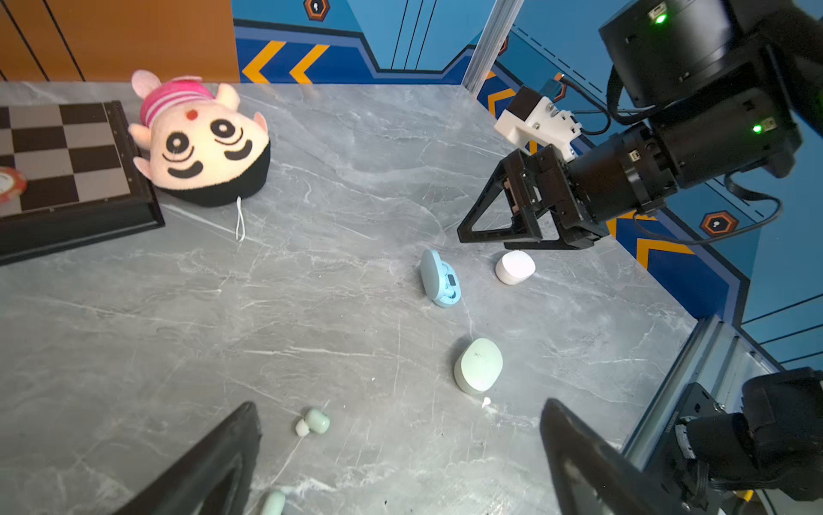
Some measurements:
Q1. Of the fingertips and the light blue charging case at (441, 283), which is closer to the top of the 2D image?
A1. the light blue charging case at (441, 283)

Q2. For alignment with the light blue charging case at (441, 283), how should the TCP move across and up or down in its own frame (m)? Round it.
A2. right by 0.05 meters, down by 0.10 meters

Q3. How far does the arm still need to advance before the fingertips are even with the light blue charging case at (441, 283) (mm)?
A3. about 233 millimeters

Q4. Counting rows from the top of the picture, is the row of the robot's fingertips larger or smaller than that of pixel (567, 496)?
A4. smaller

